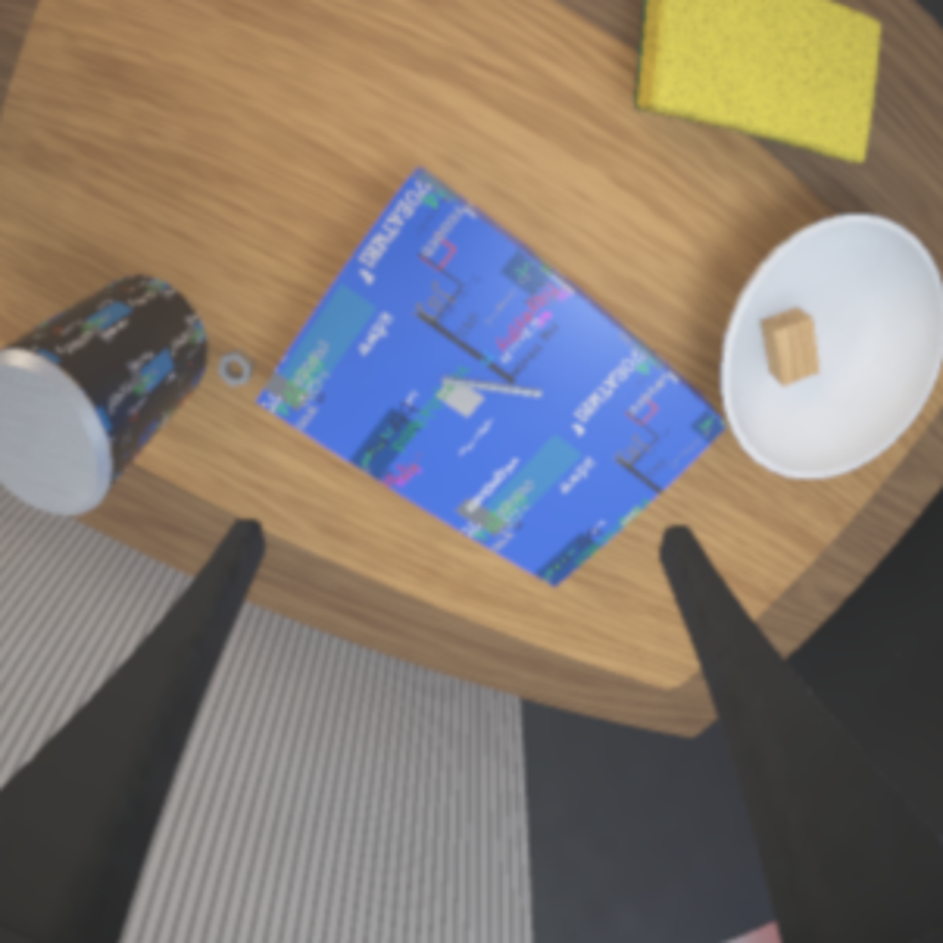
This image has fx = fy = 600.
fingertips → point 4,448: 19.3cm
required lateral move for the driver bit: right
left or right from the gripper to the bowl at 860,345: right
vertical fingertip jog to the can in wrist frame: up: 0.4cm
offset from gripper axis to the sponge at 754,57: right: 11.7cm; up: 12.5cm
